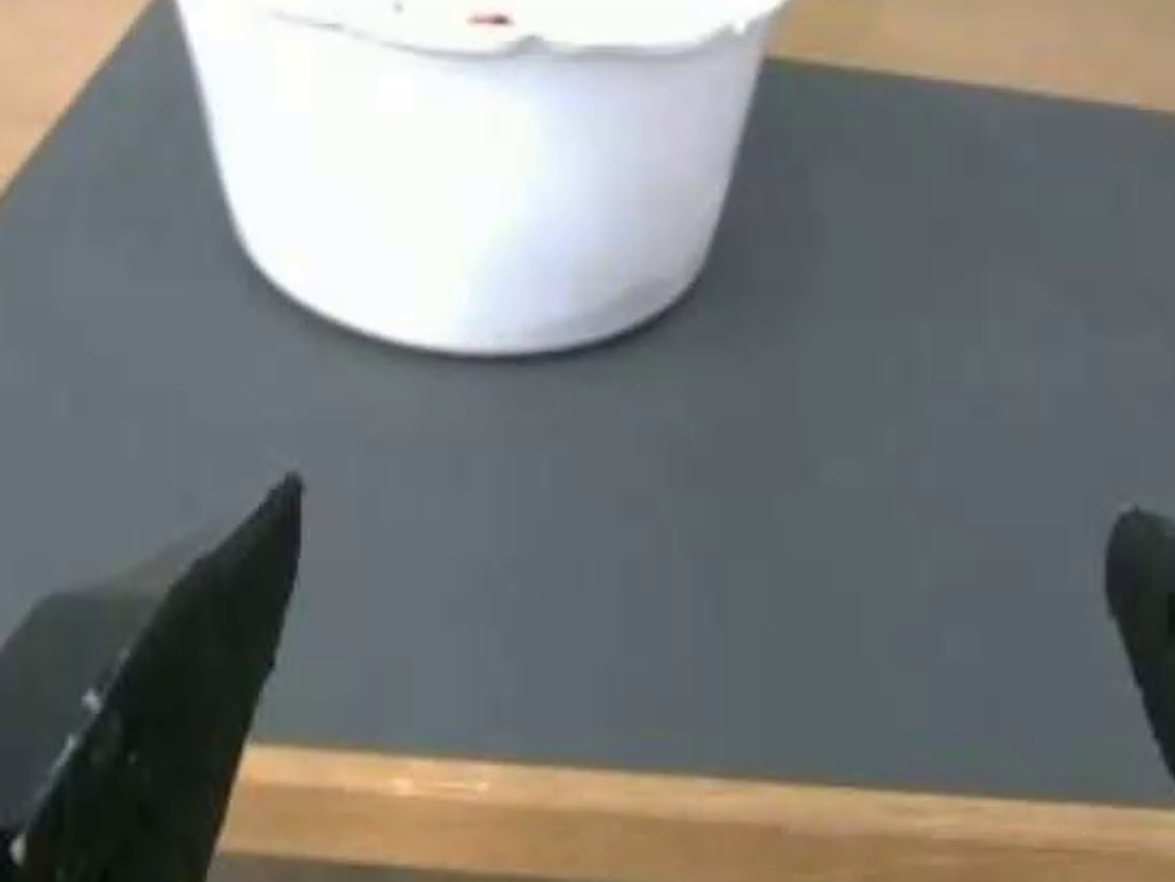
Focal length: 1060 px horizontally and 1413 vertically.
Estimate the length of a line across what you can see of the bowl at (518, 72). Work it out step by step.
Physical span ≈ 18.0 cm
Edges: (198, 93), (764, 57)
Span in pixels = √((764 − 198)² + (93 − 57)²) = 567 px
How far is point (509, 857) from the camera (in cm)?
25.7
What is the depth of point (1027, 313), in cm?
41.3
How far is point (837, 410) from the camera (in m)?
0.358
